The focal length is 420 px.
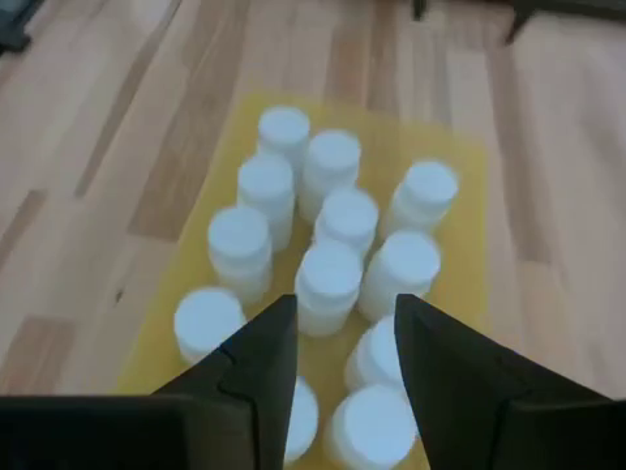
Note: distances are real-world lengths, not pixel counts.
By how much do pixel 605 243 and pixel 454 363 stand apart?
14.51 inches

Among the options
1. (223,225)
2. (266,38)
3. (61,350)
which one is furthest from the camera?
(266,38)

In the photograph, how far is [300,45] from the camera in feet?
1.51

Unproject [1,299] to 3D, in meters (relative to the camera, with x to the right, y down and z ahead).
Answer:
(-0.215, 0.045, 0.288)

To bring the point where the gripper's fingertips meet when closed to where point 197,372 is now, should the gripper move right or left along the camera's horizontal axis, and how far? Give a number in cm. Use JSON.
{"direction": "left", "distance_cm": 2.7}

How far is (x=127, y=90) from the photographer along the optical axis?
0.40 meters

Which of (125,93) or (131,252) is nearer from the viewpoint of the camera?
(131,252)

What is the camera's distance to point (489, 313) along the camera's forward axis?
1.046ft

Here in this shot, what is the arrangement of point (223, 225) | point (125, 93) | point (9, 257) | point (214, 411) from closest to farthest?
point (214, 411), point (223, 225), point (9, 257), point (125, 93)

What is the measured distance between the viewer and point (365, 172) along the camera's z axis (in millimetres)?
375

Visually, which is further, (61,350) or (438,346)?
(61,350)

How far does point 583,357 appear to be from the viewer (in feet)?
1.01

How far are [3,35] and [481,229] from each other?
19.29 inches

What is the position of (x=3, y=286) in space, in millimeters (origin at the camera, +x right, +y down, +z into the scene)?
(-218, 36, 293)

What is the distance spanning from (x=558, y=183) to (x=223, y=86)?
33.1 cm

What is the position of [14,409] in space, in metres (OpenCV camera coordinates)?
(-0.025, 0.014, 0.034)

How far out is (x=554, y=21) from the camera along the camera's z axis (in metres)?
0.54

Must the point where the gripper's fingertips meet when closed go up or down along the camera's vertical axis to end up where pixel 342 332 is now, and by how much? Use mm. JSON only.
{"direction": "down", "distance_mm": 49}

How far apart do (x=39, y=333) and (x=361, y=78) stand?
1.197 feet

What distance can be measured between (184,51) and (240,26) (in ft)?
0.24

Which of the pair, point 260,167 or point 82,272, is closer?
point 260,167

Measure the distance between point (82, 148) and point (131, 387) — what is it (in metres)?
0.21

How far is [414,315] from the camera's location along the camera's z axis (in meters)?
0.09

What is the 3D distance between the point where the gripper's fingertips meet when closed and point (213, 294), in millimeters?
137

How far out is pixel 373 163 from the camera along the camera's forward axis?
382 millimetres

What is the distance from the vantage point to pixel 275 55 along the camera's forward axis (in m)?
0.45

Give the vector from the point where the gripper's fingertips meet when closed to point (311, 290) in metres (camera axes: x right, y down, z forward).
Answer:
(-0.010, 0.012, 0.134)
